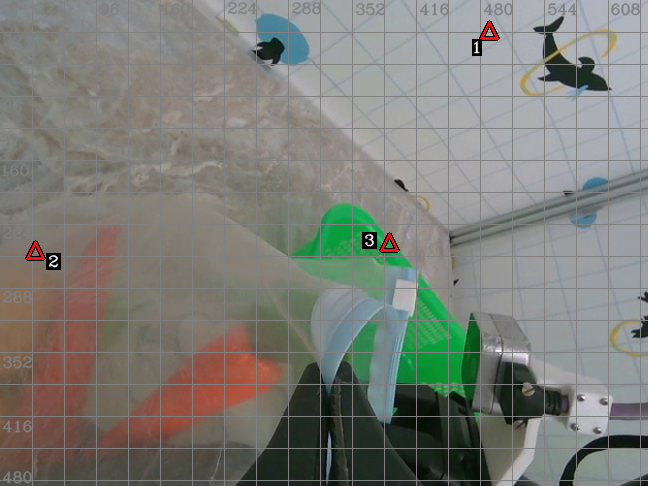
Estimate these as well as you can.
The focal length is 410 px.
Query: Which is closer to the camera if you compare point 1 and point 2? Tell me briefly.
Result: Point 2 is closest.
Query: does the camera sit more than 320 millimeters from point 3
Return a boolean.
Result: True
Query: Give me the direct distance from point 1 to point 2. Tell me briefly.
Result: Just about 596 millimeters.
